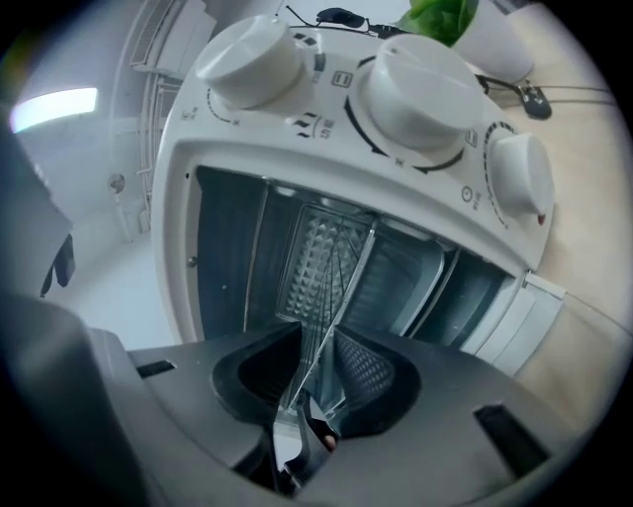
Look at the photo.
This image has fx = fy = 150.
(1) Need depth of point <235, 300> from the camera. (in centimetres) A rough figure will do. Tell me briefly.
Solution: Looking through the camera, point <235, 300> is about 14 cm away.
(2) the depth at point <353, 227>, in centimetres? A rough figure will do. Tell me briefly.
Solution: Point <353, 227> is at a depth of 31 cm.
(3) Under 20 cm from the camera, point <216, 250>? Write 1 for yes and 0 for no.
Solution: 1
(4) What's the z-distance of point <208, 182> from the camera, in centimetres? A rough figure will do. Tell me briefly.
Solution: Measured from the camera, point <208, 182> is 7 cm away.
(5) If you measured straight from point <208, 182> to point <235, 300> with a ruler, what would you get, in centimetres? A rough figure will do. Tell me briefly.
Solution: The segment joining point <208, 182> and point <235, 300> has a length of 12 cm.
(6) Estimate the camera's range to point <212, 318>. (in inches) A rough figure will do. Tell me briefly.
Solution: From the lens, point <212, 318> is about 4 in away.
